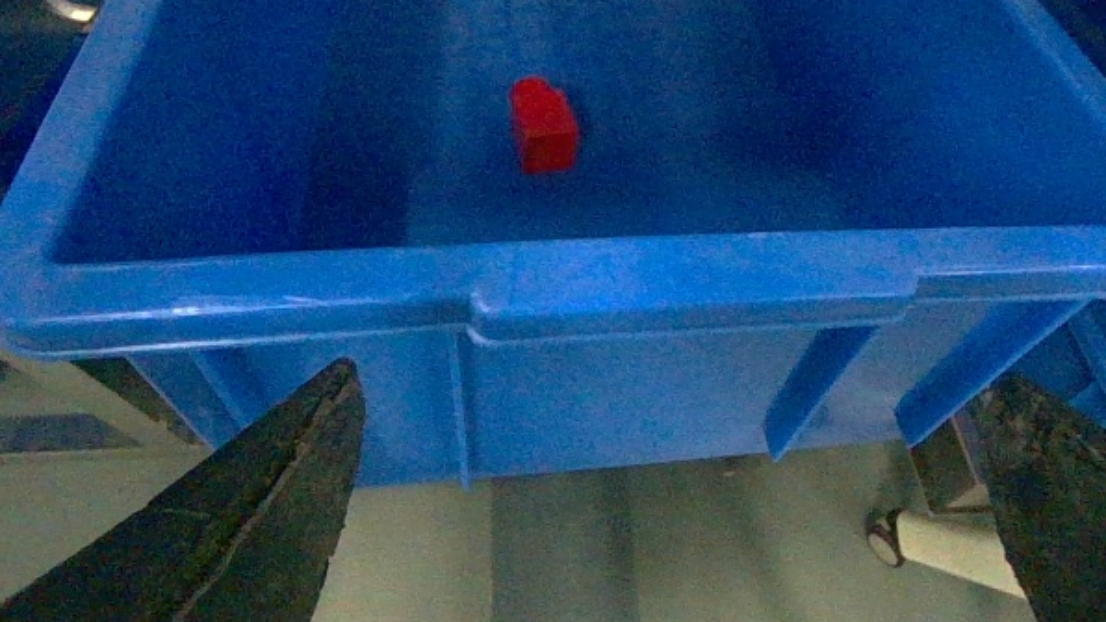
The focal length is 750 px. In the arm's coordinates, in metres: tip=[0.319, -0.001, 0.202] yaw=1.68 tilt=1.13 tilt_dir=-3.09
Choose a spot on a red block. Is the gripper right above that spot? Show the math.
Red block: at (542, 116)
Where the gripper would land: (556, 616)
Gap right in the image ≈ -0.022 m
Gap up in the image ≈ 0.258 m
Image right, in the arm's axes = (cos(yaw), sin(yaw)) = (cos(1.68), sin(1.68)) = (-0.109, 0.994)
Image up, in the arm's axes = (-sin(yaw), cos(yaw)) = (-0.994, -0.109)
Move = gap right × image right + gap up × image up = -0.022 × (-0.109, 0.994) + 0.258 × (-0.994, -0.109) = (-0.254, -0.050) m
Goal = tip + move = (0.319, -0.001) + (-0.254, -0.050) = (0.065, -0.051) m
Distance to move = √((-0.254)² + (-0.050)²) = 0.259 m
Lined up (within 0.02 m)? 0.259 ≥ 0.02, so no
